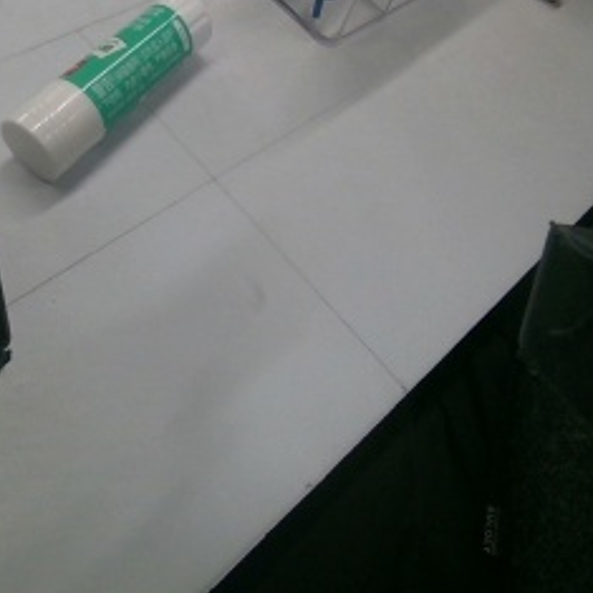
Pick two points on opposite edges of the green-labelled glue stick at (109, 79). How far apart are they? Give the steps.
Actual size ≈ 2.2 cm
Endpoints: (89, 55), (131, 105)
Apparent size = sqrt((131 - 89)^2 + (105 - 55)^2) = 65 px
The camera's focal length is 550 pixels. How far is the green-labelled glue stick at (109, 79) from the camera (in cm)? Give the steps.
Depth = focal length * actual size / apparent size = 550 * 2.2 / 65 = 18.6 cm
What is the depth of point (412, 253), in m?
0.22
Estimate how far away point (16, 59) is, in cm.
22.1
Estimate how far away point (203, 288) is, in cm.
19.5
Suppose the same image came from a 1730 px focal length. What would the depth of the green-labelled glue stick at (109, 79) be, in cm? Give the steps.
Depth = focal length * actual size / apparent size = 1730 * 2.2 / 65 = 58.6 cm
